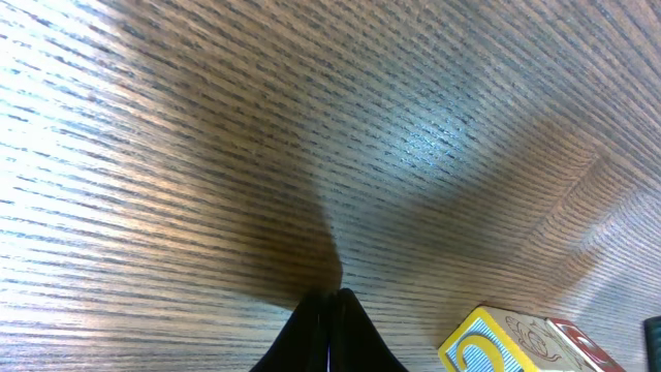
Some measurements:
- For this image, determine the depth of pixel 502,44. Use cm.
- 7.6 centimetres
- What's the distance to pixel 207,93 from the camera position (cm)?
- 6.1 centimetres
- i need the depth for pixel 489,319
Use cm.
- 12.6 centimetres
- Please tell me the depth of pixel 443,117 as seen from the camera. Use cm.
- 8.0 centimetres
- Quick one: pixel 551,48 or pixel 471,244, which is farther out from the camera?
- pixel 471,244
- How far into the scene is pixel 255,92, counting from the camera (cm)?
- 6.3 centimetres
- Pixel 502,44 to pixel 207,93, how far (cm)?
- 6.5 centimetres
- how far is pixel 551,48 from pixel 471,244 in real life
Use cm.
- 6.0 centimetres
